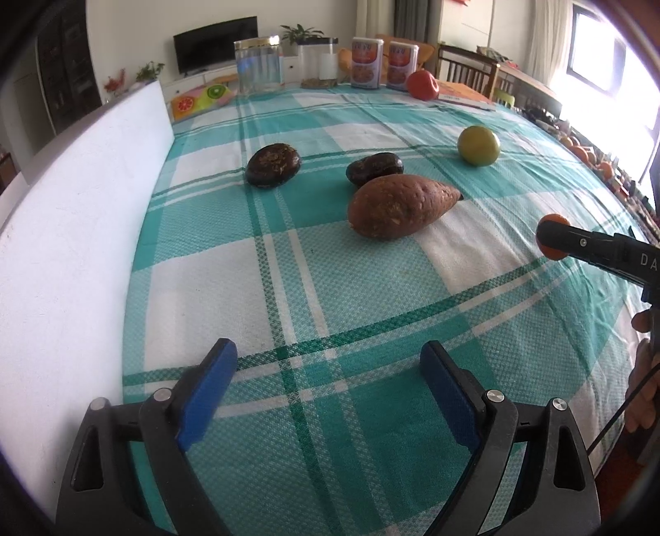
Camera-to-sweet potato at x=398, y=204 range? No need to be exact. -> 133 millimetres.
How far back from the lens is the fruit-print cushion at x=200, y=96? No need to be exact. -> 328 millimetres.
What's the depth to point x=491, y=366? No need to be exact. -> 107 millimetres.
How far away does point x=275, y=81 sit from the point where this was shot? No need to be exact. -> 373 millimetres.
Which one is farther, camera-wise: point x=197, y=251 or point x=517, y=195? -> Point x=517, y=195.
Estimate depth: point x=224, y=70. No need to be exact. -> 1739 millimetres.
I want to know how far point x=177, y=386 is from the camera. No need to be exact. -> 72 millimetres.
